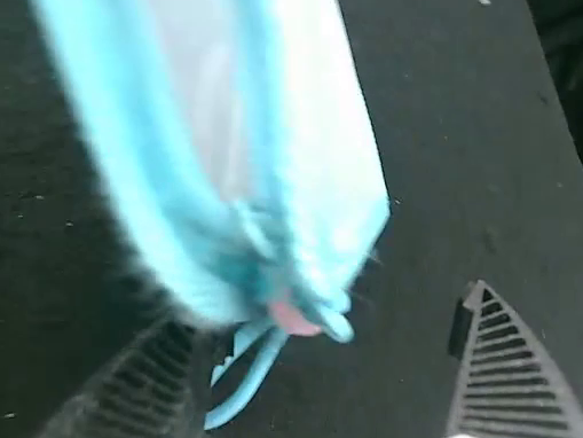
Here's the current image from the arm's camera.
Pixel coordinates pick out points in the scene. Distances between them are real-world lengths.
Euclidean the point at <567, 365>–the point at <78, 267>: 311 mm
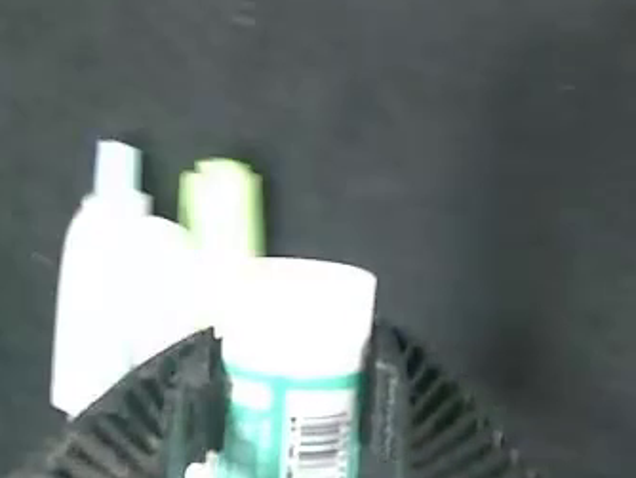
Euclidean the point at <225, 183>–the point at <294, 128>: 19 mm
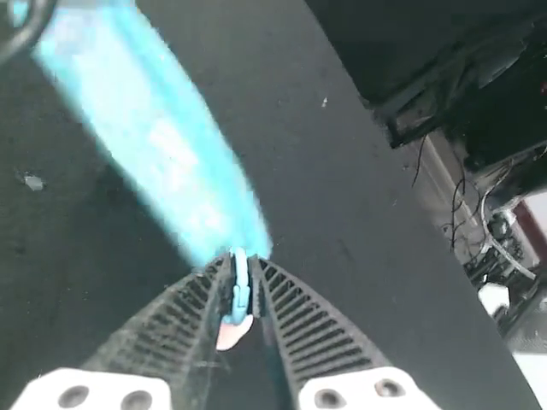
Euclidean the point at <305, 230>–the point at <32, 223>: 234 mm
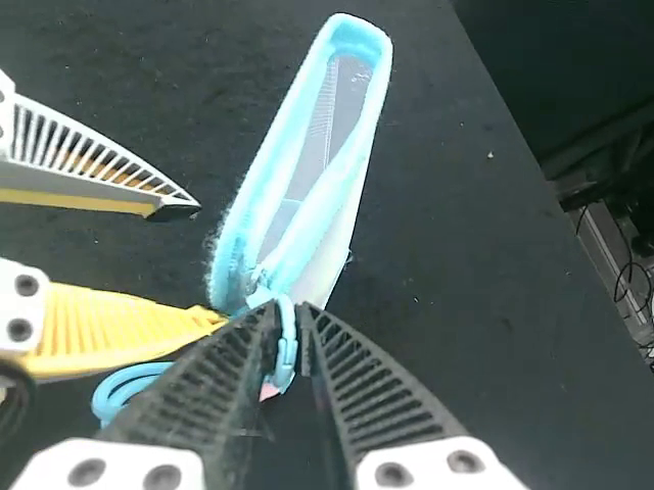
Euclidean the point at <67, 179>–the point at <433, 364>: 297 mm
